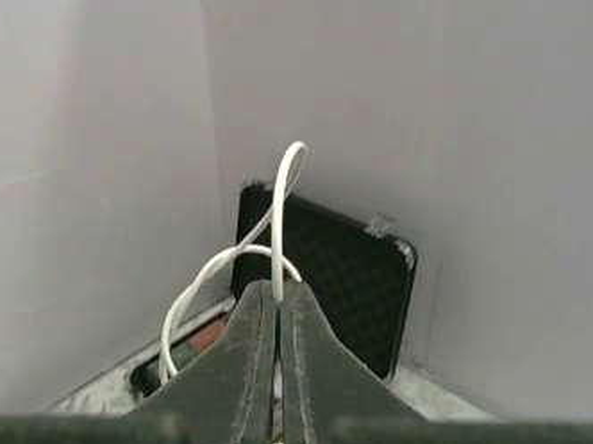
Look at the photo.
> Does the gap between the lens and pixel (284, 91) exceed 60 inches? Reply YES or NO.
NO.
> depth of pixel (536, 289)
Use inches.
Approx. 33.3 inches.
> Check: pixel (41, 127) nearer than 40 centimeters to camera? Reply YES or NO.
NO.
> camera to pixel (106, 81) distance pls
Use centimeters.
Approx. 93.6 centimeters.
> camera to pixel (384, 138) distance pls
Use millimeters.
Approx. 907 millimeters.
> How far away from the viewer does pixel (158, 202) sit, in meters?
Approx. 1.079 meters.
